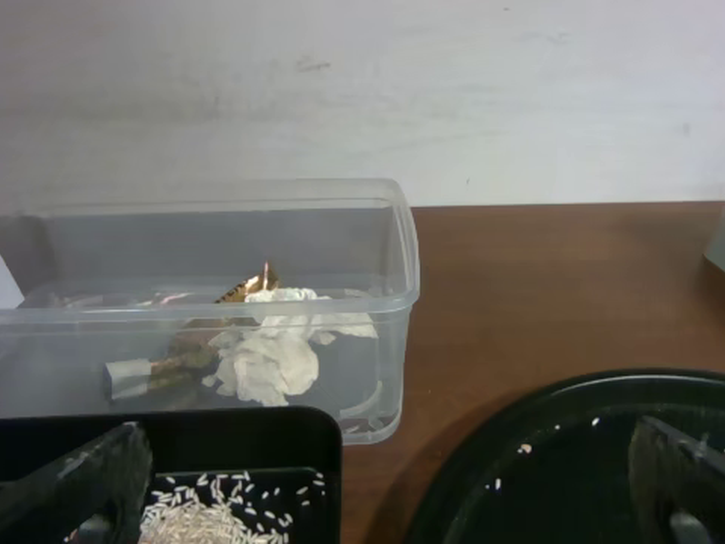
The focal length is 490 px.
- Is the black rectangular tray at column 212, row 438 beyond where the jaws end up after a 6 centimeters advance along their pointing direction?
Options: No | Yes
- Yes
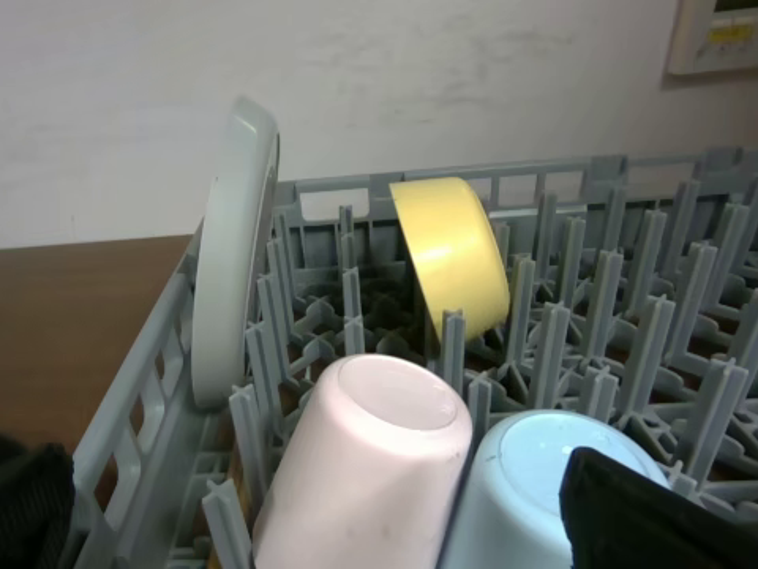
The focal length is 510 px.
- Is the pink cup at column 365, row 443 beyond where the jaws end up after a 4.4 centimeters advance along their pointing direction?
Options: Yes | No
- Yes
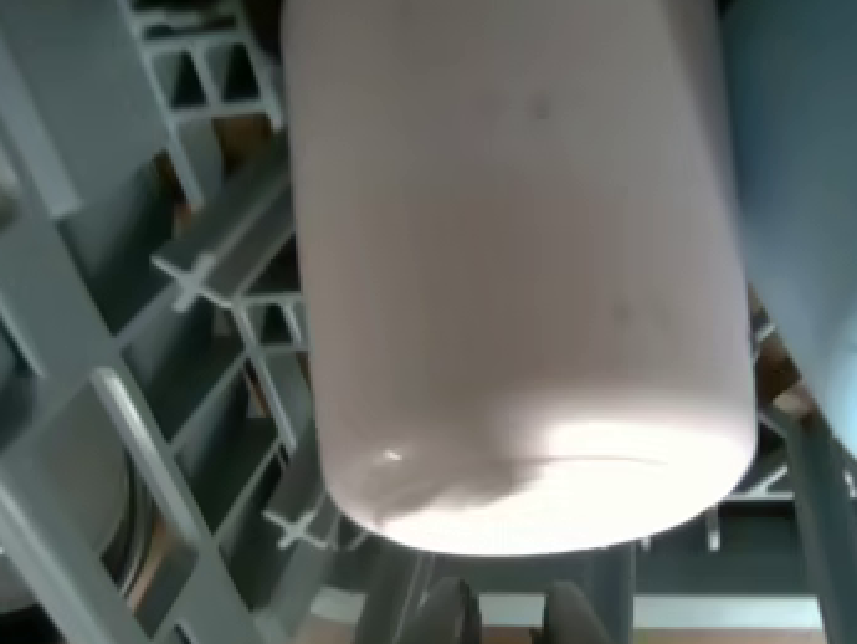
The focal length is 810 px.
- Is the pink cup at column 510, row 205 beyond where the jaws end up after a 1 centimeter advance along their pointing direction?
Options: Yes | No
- Yes
